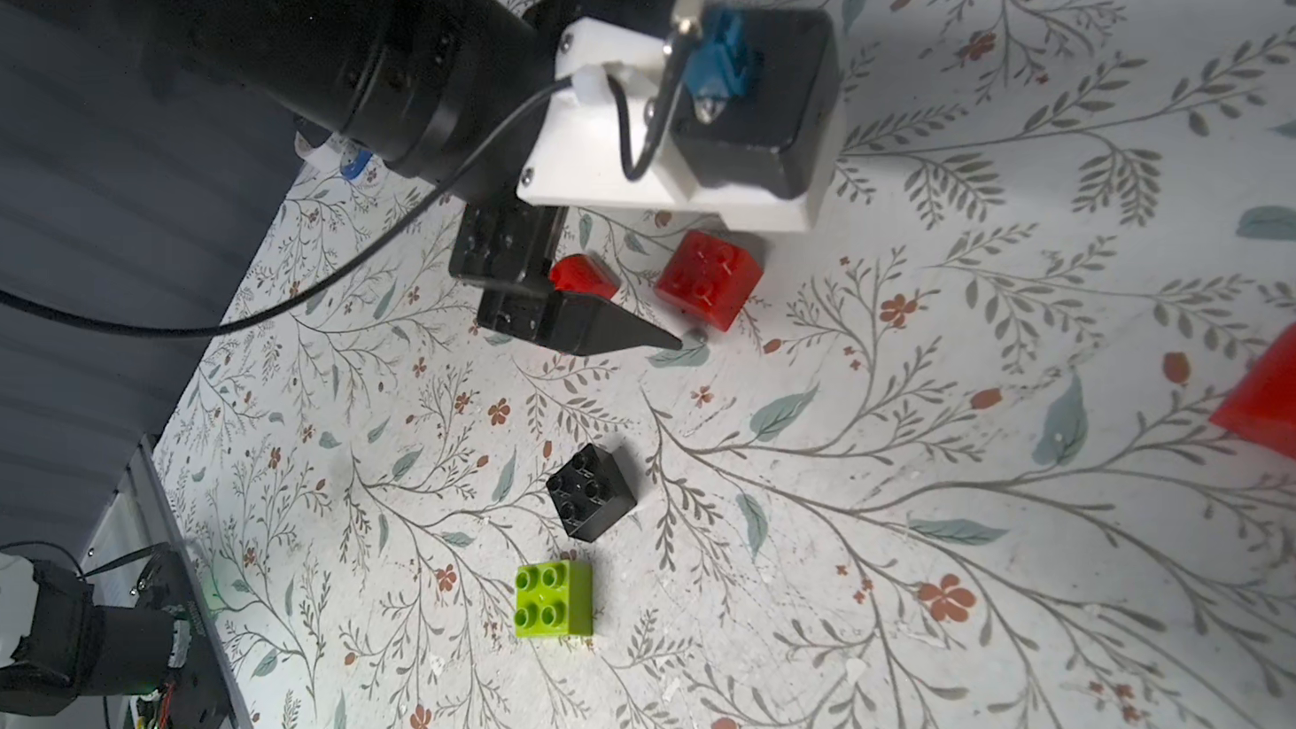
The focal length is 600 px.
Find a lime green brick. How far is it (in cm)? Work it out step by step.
Pixel: (551, 612)
Edge pixels: (516, 599), (591, 599)
Apparent span = 591 - 516 = 75 px
Real span ~ 3.6 cm
Distance = focal length * real span / apparent span = 600 * 3.6 / 75 = 28.8 cm
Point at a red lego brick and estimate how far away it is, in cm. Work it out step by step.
Pixel: (710, 275)
Edge pixels: (672, 257), (747, 299)
Apparent span = sqrt((747 - 672)**2 + (299 - 257)**2) = 86 px
Real span ~ 4.1 cm
Distance = focal length * real span / apparent span = 600 * 4.1 / 86 = 28.6 cm
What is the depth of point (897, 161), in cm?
26.1
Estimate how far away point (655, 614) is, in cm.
26.8
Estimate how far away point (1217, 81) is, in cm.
20.3
